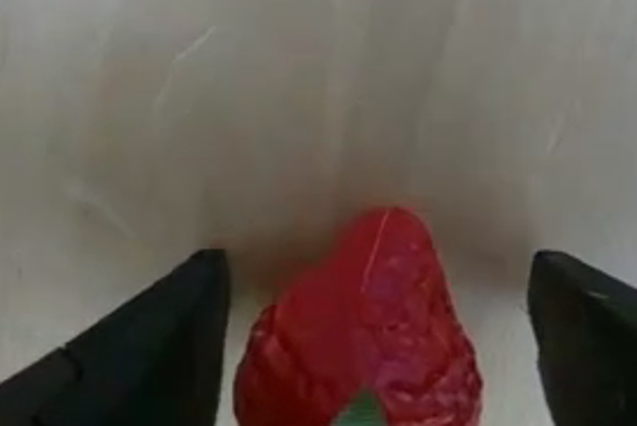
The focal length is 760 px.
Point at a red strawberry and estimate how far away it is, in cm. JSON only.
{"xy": [359, 331], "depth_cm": 9.1}
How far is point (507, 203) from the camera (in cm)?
10.7
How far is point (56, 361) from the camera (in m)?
0.071
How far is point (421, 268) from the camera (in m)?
0.098
